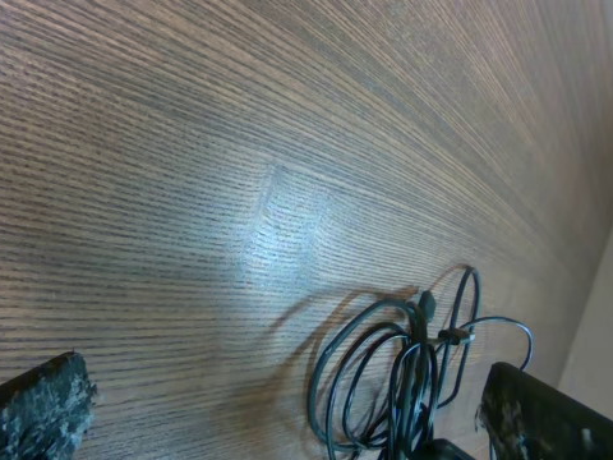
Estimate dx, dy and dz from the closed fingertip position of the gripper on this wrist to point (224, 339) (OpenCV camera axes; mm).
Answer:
(-29, 10, 70)

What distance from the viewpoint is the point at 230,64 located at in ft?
0.45

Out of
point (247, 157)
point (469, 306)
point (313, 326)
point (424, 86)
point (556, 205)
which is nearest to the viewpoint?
point (247, 157)

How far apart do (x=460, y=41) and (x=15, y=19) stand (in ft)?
0.73

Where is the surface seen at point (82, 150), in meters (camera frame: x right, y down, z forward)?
(-0.061, -0.022, 0.111)

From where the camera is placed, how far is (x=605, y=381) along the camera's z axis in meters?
0.79

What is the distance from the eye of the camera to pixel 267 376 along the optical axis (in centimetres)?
19.0

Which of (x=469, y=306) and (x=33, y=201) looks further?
(x=469, y=306)

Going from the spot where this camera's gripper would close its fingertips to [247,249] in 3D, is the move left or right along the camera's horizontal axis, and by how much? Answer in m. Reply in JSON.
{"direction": "left", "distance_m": 0.019}

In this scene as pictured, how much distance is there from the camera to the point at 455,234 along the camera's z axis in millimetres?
301

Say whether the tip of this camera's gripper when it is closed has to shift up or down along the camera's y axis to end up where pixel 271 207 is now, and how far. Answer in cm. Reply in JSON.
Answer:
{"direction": "up", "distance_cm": 4.3}

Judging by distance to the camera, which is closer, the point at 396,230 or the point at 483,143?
the point at 396,230

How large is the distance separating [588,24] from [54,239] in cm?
49.5

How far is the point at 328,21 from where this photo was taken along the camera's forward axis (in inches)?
6.49

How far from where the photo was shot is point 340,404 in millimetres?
243

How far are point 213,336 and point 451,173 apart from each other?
190 millimetres

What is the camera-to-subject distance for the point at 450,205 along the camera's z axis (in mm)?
283

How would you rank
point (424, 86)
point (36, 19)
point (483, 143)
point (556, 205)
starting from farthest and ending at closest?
point (556, 205) > point (483, 143) > point (424, 86) > point (36, 19)

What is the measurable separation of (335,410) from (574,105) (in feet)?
1.32

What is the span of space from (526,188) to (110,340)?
0.38 m

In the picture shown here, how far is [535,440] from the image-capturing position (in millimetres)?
78

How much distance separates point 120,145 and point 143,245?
0.106ft

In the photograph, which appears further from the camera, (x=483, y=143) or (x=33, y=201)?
(x=483, y=143)

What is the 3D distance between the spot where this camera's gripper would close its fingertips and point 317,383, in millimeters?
131

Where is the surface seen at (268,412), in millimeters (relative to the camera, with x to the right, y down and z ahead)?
(-18, 87, 197)

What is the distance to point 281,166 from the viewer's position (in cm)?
16.5

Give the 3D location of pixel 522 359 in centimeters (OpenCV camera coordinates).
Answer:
(28.8, 17.3, 55.8)
